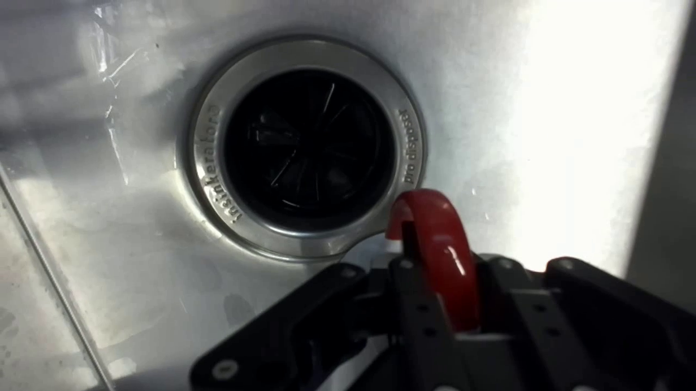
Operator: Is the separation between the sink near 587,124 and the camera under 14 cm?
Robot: No.
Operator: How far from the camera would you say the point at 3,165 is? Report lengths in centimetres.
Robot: 18.4 cm.
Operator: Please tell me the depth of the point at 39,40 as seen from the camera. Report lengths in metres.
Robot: 0.165 m.
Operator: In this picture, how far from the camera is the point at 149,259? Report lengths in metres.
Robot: 0.213 m.
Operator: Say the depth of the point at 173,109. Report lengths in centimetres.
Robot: 18.2 cm.
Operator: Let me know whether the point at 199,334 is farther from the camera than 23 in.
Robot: No.
